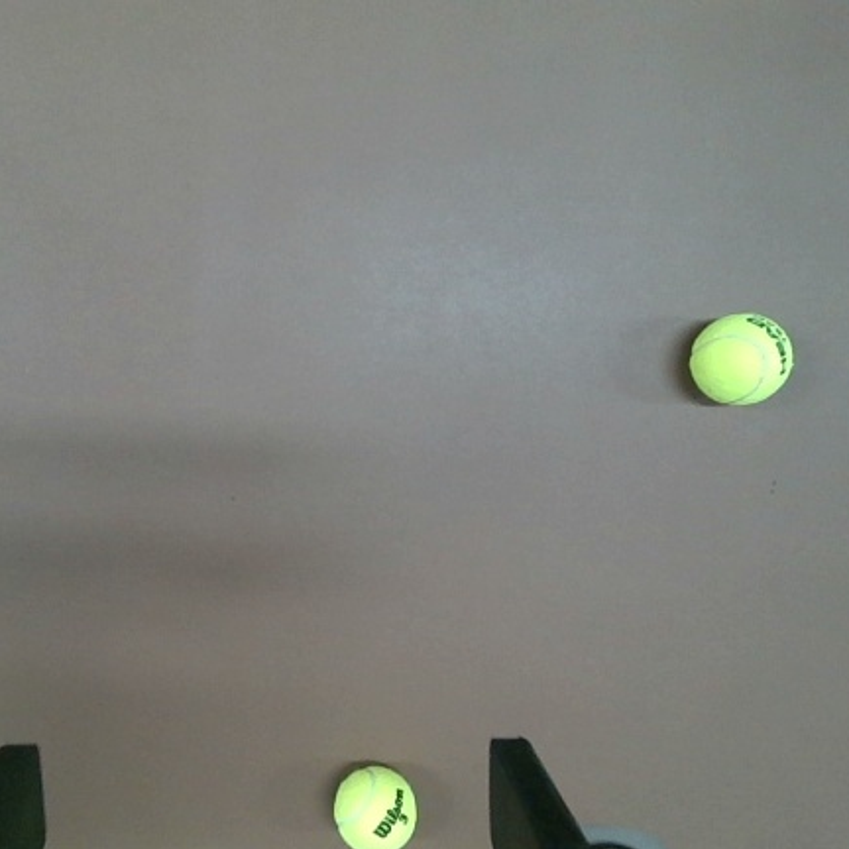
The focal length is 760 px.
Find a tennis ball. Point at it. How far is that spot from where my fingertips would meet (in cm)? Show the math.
Where the fingertips would meet: pixel (267, 751), depth: about 16.4 cm
Tennis ball: pixel (741, 352), depth: about 53.7 cm
Ahead = object depth - fingertip depth = 53.7 - 16.4 = 37.3 cm
Right of the fingertips: about 31.3 cm
Down from the fingertips: about -14.7 cm
Straight-line distance = sqrt(ahead^2 + right^2 + down^2) = sqrt(37.3^2 + 31.3^2 + (-14.7)^2) = 50.9 cm
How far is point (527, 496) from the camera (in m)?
0.614
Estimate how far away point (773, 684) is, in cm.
63.3
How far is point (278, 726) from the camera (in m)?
0.655
